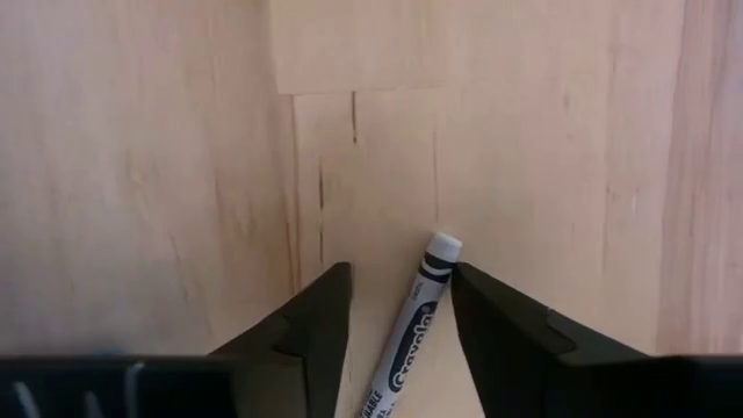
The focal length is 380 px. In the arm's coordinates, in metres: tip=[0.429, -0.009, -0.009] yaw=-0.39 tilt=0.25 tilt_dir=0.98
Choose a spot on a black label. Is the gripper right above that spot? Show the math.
Black label: at (416, 331)
Going straight down, the gripper lands at: (407, 274)
Error right in the image ~ 0.001 m
Error up in the image ~ -0.014 m
Image right, in the arm's axes = (cos(yaw), sin(yaw)) = (cos(-0.39), sin(-0.39)) = (0.925, -0.380)
Image up, in the arm's axes = (-sin(yaw), cos(yaw)) = (0.380, 0.925)
Move = error right * image right + error up * image up = 0.001 * (0.925, -0.380) + (-0.014) * (0.380, 0.925) = (-0.004, -0.013) m
Goal = tip + move = (0.429, -0.009) + (-0.004, -0.013) = (0.425, -0.022) m
Distance to move = sqrt((-0.004)**2 + (-0.013)**2) = 0.014 m
Lined up (within 0.02 m)? 0.014 < 0.02, so yes
